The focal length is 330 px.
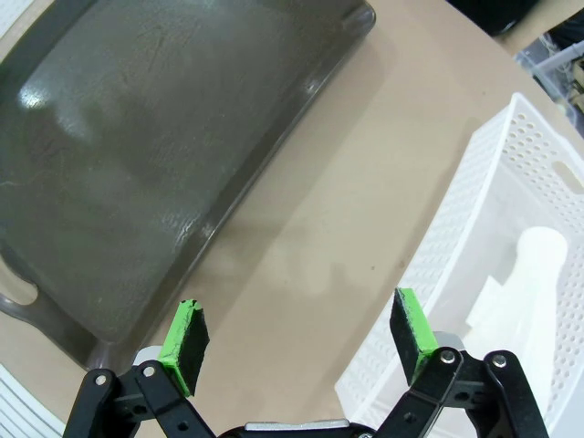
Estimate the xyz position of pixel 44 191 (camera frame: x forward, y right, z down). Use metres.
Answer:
(0.235, -0.226, -0.031)

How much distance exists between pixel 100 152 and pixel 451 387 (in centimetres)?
29.1

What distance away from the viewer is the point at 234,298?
254mm

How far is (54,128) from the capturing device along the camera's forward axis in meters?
0.24

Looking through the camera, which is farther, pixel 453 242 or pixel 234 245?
pixel 234 245

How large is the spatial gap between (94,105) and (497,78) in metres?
0.43

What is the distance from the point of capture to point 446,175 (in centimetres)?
29.0

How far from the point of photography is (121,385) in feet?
0.28

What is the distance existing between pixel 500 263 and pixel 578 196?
115 mm

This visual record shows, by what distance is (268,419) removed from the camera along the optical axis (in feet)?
0.81

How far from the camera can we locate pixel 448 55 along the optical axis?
306 millimetres

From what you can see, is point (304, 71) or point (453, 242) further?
point (304, 71)

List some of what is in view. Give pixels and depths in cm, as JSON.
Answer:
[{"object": "dark brown rectangular plastic tray", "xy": [136, 137], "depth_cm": 25.2}]

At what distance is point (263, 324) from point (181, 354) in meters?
0.16

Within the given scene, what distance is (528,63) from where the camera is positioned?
4.724ft

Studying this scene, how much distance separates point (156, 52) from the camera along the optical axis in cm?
26.0

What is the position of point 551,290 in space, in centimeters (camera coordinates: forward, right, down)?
(26.1, 25.9, 6.6)
